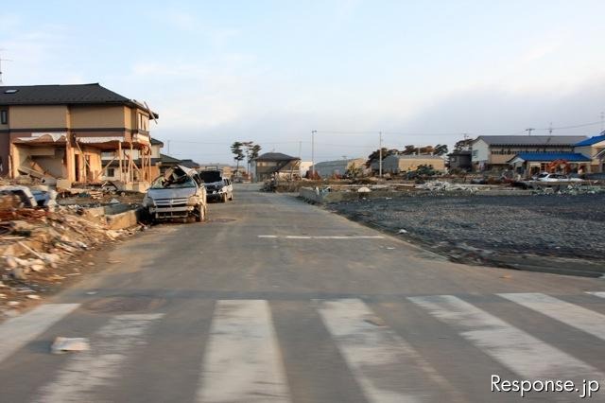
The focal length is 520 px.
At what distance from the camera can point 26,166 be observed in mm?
41125

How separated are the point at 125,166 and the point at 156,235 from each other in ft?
99.4

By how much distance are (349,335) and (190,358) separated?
1729mm

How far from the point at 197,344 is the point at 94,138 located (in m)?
38.6

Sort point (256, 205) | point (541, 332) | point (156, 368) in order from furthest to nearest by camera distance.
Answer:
point (256, 205) → point (541, 332) → point (156, 368)

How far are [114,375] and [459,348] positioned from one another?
3.31m

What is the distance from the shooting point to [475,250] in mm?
12227

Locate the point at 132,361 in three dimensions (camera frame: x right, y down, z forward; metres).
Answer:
(-1.58, 1.49, 4.85)

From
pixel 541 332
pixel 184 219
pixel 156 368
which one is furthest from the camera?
pixel 184 219

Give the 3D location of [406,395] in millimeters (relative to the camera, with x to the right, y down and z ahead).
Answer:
(831, 1545, 4141)

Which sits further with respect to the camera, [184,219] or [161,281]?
[184,219]

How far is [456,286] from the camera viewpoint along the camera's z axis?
28.0ft

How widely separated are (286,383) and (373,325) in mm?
1955

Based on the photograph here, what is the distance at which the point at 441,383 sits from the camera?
4398mm

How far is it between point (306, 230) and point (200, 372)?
507 inches

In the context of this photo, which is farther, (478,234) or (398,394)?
(478,234)

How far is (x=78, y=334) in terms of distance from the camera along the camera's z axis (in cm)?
569

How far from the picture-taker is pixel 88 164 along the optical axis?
44844mm

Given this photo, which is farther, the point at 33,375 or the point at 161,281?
the point at 161,281

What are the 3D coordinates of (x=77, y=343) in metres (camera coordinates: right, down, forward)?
(-2.26, 1.43, 5.23)

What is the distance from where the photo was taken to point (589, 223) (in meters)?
16.2

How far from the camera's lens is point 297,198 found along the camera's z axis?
137 ft

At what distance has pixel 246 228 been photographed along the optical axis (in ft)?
57.9
